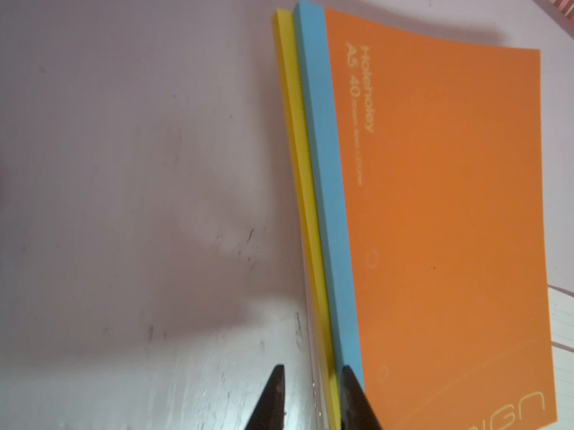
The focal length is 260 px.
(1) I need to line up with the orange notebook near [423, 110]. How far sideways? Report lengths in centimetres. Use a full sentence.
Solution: Centering the tool tip on the orange notebook near [423, 110] calls for a sideways translation of 4.8 centimetres to the right.
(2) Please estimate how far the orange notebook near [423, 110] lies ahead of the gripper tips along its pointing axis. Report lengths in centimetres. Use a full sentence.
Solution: To be level with the orange notebook near [423, 110], the gripper must still advance 6.1 centimetres.
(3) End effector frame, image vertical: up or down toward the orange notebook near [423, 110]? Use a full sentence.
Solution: Judging by the wrist camera, the tool tip reaches alignment with the orange notebook near [423, 110] by moving up.
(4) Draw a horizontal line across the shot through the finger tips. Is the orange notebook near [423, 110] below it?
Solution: No.
